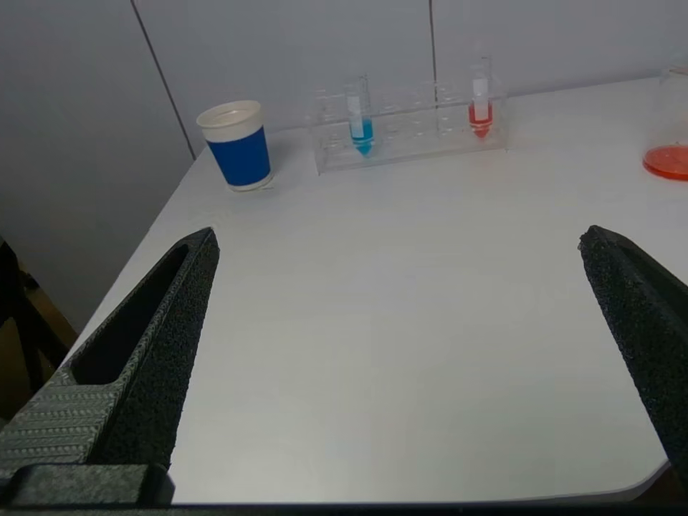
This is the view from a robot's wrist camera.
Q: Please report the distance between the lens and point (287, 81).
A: 0.704m
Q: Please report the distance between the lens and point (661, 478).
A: 0.242m
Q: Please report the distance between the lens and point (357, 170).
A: 0.593m
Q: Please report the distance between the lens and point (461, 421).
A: 0.289m
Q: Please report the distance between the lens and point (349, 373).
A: 0.335m
